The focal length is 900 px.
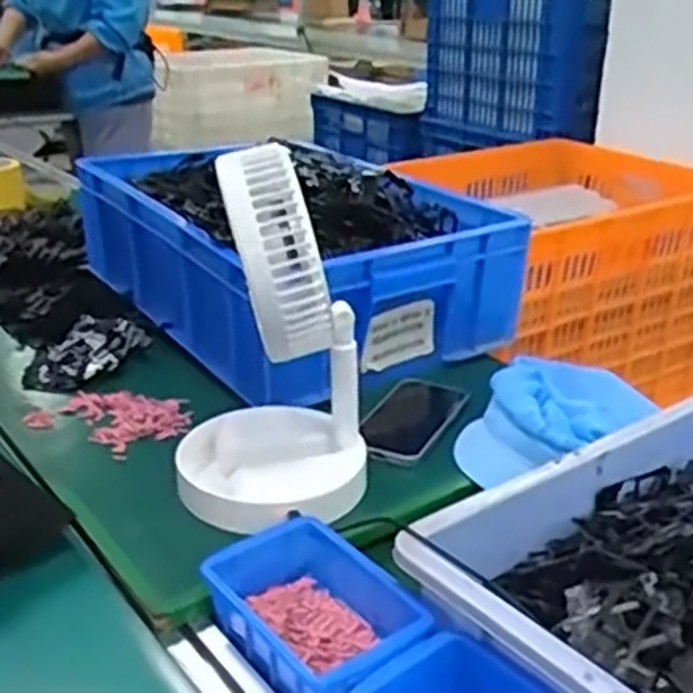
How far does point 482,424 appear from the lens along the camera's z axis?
805 mm

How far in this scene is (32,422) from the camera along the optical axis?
0.827 meters

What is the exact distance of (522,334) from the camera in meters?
1.286

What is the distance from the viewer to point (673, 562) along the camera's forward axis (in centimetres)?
59.7

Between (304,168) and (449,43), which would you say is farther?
(449,43)

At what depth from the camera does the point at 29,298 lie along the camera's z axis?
1018mm

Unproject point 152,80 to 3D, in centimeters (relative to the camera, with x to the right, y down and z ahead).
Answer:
(-46.6, -64.0, 217.6)

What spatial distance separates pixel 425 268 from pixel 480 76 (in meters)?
1.075

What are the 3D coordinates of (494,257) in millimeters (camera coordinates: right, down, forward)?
(151, -90, 916)

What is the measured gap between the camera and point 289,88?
2677mm

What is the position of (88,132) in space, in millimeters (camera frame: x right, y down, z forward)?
(-621, -515, 2171)

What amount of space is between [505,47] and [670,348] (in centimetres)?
65.3

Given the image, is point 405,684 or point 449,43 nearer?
point 405,684

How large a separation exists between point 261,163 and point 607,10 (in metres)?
1.143

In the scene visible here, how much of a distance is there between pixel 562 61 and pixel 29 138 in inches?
49.23

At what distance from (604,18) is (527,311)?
0.614 meters

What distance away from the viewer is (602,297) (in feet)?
4.471

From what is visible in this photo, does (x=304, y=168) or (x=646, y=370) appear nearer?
(x=304, y=168)

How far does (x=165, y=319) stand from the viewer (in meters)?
1.010

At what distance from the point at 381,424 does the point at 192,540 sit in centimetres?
31.3

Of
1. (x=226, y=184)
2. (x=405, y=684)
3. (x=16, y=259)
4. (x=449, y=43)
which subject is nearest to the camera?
(x=405, y=684)

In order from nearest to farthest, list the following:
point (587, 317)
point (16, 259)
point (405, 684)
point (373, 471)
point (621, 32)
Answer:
1. point (405, 684)
2. point (373, 471)
3. point (16, 259)
4. point (587, 317)
5. point (621, 32)

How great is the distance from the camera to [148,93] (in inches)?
86.25
